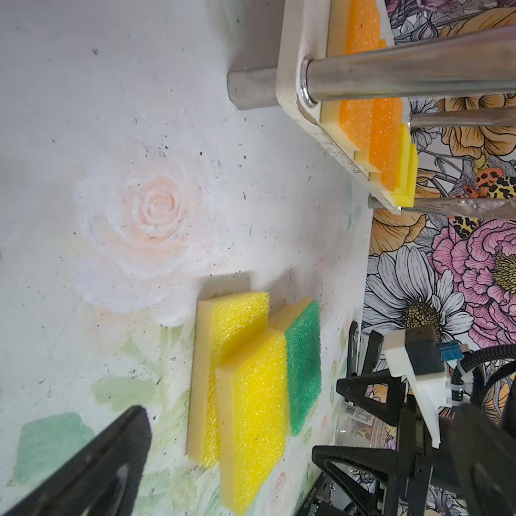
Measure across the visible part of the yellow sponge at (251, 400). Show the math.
Actual size ≈ 11.8 cm
Endpoints: (250, 340), (254, 496)
Size in the image = √((254 − 250)² + (496 − 340)²) = 156 px
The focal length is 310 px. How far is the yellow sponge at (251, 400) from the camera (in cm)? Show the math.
Depth = focal length × actual size / size in the image = 310 × 11.8 / 156 = 23.4 cm
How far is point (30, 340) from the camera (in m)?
0.139
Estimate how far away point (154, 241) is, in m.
0.192
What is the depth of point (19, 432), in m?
0.138
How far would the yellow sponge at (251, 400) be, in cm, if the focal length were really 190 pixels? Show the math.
Depth = focal length × actual size / size in the image = 190 × 11.8 / 156 = 14.4 cm
